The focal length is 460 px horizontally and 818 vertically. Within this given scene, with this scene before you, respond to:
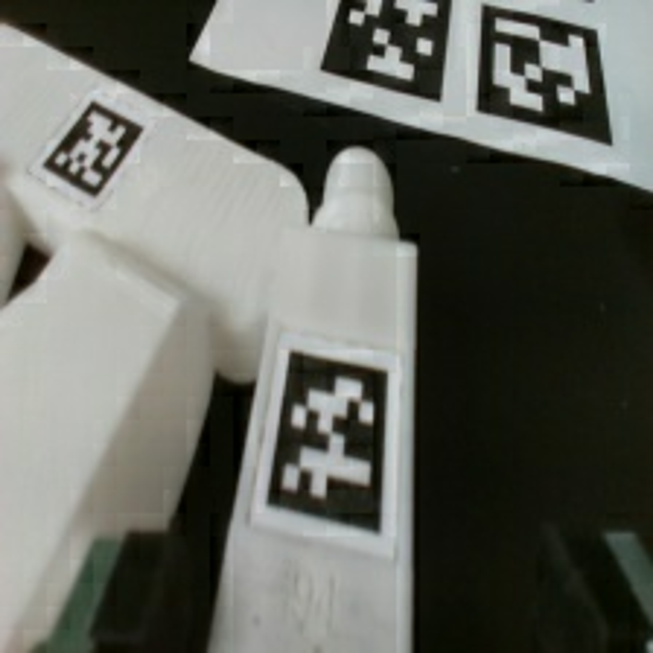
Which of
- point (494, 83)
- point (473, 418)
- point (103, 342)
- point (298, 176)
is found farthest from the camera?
point (494, 83)

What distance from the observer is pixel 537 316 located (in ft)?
0.448

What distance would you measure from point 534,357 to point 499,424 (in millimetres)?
18

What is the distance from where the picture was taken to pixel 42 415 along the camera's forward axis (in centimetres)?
8.5

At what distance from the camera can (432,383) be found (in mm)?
127

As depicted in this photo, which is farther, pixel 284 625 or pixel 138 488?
pixel 138 488

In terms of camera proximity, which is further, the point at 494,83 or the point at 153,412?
the point at 494,83

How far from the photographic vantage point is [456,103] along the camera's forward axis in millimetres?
178

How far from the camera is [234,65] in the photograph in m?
0.187

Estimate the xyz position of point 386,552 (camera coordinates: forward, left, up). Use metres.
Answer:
(0.076, -0.009, -0.021)

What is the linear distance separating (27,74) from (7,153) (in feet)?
0.074

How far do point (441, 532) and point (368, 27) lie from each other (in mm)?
134

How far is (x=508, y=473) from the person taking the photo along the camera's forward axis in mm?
116

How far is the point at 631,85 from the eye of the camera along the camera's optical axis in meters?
0.184

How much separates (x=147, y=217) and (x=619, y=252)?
14.2 centimetres

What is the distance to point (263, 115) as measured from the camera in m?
0.174

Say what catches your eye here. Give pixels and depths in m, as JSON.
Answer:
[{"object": "marker board", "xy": [438, 59], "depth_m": 0.190}]

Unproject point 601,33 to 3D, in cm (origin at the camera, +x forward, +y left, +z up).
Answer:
(20.0, -11.7, 7.0)
